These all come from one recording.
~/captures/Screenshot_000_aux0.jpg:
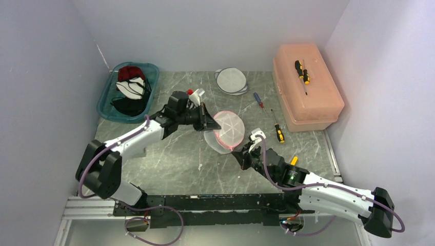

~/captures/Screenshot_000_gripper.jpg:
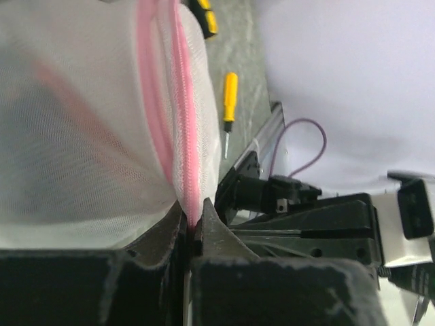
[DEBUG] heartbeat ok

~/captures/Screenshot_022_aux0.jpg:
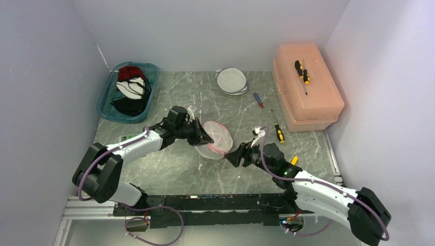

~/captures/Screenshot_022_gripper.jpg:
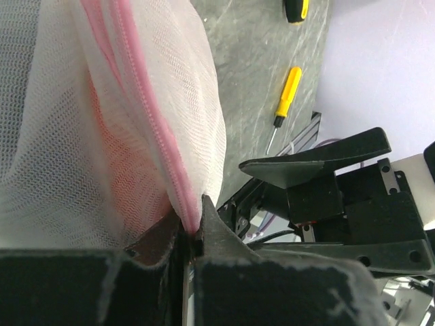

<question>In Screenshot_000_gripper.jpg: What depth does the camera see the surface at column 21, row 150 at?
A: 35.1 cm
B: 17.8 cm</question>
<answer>B</answer>
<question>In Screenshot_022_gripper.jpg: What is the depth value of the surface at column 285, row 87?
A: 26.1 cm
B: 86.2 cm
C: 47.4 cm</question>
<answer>C</answer>
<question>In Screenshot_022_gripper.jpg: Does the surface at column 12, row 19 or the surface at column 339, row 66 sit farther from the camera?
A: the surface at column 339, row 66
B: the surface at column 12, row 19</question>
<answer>A</answer>
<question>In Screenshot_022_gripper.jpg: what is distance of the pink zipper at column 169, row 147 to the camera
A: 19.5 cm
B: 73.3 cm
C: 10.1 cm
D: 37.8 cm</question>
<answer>C</answer>
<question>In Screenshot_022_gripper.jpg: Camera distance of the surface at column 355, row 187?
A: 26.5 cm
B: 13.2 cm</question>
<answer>A</answer>
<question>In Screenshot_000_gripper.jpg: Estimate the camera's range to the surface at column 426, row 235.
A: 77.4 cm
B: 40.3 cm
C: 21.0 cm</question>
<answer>C</answer>
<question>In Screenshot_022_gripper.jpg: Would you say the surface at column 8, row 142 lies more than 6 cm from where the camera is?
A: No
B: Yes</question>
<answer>B</answer>
